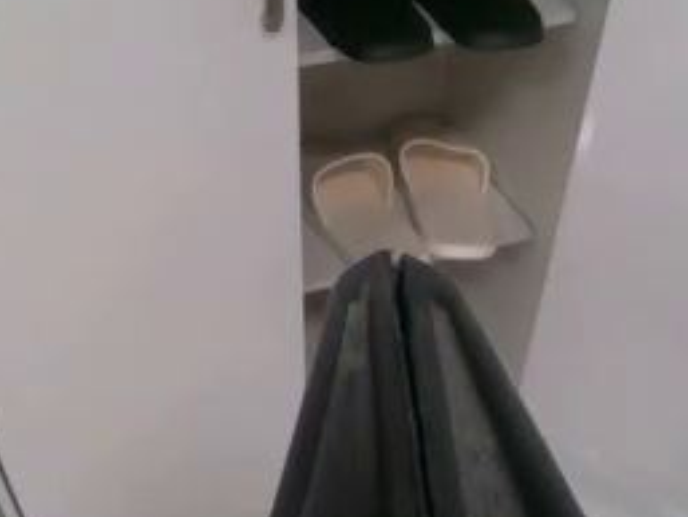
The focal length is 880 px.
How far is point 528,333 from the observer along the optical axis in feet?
3.163

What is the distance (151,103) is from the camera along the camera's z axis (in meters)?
0.592

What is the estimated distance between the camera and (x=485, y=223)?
0.945 m

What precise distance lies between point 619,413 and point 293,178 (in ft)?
1.586

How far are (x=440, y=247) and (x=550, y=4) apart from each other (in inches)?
9.64

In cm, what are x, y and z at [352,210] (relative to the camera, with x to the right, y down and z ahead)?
(0.5, -5.0, 94.6)

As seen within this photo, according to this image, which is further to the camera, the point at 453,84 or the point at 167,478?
the point at 453,84

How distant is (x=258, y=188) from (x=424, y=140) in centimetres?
37.2

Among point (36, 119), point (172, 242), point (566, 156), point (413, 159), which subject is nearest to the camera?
point (36, 119)

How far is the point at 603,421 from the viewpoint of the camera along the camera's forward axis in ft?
3.154

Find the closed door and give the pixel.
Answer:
(49,178)

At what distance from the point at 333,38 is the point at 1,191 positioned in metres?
0.284

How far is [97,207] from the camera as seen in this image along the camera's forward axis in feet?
2.048

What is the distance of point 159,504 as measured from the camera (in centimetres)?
86.3

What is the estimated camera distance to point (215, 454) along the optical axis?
0.849 metres

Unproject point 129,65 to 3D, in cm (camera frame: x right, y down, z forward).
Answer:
(-14.0, -12.3, 57.0)

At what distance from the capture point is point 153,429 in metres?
0.791

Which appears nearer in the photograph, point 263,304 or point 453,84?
point 263,304
